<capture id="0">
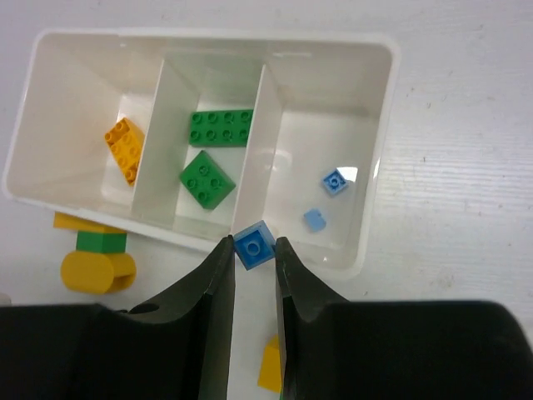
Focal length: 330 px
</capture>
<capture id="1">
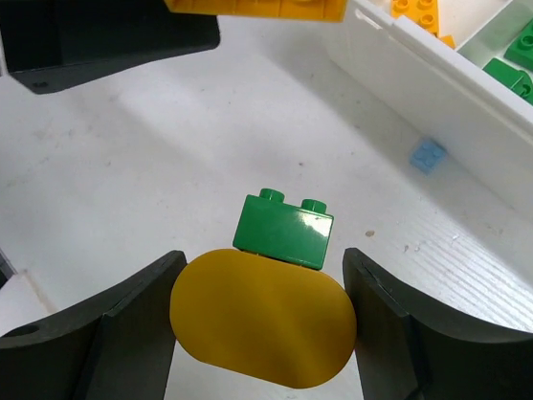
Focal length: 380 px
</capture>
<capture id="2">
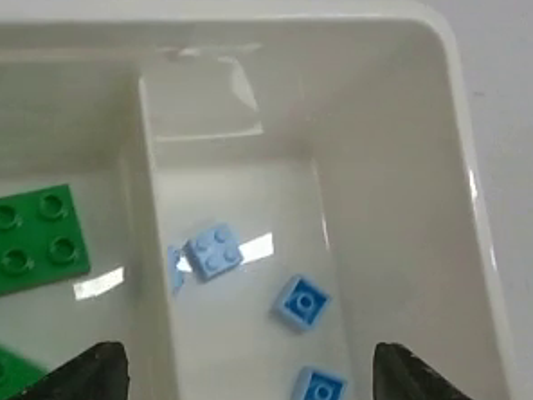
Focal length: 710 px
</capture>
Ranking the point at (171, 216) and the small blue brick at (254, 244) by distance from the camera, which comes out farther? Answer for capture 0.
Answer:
the point at (171, 216)
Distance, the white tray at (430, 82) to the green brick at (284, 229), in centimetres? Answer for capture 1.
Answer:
around 12.7 cm
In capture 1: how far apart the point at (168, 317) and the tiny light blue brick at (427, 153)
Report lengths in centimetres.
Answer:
around 19.6 cm
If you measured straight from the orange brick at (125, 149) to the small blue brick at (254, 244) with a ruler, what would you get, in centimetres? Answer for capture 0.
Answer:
around 22.6 cm
